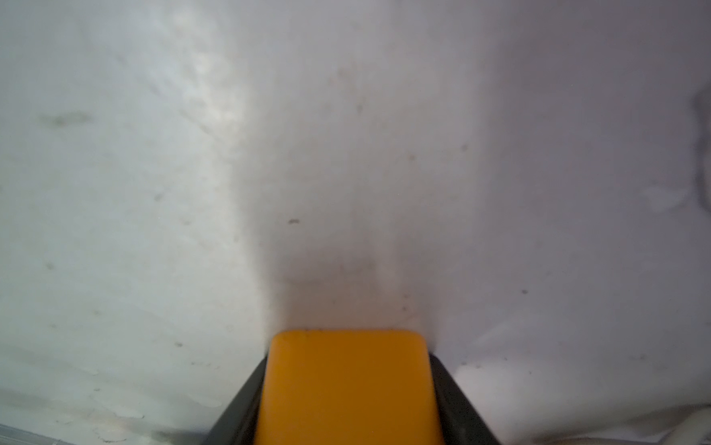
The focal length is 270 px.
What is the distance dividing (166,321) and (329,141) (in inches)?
2.81

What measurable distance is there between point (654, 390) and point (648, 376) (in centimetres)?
1.8

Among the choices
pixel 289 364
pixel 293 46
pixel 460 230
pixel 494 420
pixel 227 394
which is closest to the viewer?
pixel 293 46

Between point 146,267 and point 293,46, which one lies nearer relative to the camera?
point 293,46

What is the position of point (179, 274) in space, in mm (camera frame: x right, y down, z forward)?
(-42, 11, 64)

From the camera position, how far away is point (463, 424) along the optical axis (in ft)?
0.223

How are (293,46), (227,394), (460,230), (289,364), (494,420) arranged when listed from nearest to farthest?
(293,46) → (460,230) → (289,364) → (227,394) → (494,420)

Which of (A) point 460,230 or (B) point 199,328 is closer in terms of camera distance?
(A) point 460,230

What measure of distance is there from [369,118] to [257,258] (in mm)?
39

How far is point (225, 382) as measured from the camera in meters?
0.106

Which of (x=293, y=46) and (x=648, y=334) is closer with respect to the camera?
(x=293, y=46)

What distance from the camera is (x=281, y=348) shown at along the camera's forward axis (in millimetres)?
79

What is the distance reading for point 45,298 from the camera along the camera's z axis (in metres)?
0.069

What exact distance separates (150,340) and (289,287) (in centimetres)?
5.4

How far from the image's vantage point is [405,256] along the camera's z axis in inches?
2.44

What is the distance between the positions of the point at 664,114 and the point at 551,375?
0.099 m

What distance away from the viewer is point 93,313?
0.074m

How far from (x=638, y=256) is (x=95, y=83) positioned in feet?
0.356

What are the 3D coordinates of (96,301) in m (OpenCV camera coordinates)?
(-0.068, 0.019, 0.070)

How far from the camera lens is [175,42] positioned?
35 millimetres

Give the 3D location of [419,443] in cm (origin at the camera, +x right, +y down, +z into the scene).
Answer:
(1.7, 5.4, 7.1)

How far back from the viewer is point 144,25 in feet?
0.111

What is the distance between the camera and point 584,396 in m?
0.121
